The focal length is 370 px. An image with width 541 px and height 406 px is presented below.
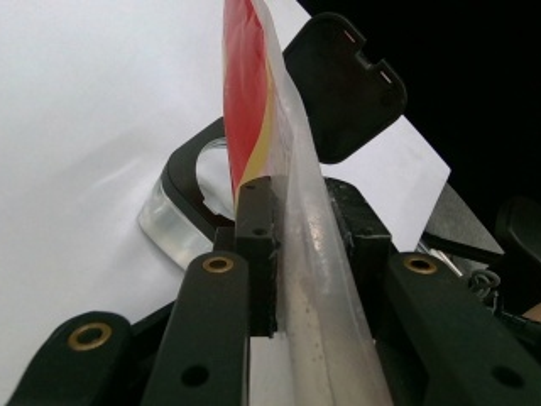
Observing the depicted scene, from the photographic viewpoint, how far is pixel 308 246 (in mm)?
81

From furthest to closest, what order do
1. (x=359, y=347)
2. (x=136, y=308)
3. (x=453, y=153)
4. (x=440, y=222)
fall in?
1. (x=440, y=222)
2. (x=453, y=153)
3. (x=136, y=308)
4. (x=359, y=347)

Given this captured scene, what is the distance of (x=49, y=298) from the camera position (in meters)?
0.214

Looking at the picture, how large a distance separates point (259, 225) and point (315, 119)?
0.150m

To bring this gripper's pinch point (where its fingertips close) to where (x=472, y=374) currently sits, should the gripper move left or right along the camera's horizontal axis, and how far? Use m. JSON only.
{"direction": "right", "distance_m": 0.021}

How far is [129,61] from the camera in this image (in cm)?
30.4

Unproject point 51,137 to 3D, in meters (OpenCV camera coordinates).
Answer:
(-0.153, -0.046, 0.249)

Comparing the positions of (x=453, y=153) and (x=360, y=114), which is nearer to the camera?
(x=360, y=114)

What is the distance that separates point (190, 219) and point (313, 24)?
125 mm

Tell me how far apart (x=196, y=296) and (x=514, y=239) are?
415mm

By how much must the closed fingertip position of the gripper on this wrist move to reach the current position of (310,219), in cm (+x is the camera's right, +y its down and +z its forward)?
(0.2, -0.3, -2.9)

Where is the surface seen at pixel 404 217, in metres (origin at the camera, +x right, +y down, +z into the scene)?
(0.147, 0.016, 0.407)

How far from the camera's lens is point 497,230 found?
39.8 centimetres

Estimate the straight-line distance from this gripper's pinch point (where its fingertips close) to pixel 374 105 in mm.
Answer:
120

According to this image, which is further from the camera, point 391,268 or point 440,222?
point 440,222

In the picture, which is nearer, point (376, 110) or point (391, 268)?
point (391, 268)

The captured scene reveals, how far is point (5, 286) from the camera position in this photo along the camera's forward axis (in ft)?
0.672

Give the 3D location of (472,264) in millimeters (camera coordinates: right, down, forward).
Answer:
(727, 223, 1340)

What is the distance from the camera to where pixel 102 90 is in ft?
0.923

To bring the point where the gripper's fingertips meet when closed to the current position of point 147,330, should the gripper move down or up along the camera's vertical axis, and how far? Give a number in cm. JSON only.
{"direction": "down", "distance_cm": 1.8}

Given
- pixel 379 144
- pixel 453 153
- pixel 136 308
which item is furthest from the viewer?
pixel 453 153

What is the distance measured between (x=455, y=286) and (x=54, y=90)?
291 mm

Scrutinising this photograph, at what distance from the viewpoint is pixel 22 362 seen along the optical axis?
0.197 m

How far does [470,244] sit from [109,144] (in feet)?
4.770

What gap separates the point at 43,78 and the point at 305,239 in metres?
0.270

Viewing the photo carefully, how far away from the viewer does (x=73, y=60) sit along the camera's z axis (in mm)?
278

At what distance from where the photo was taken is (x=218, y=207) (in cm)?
20.4
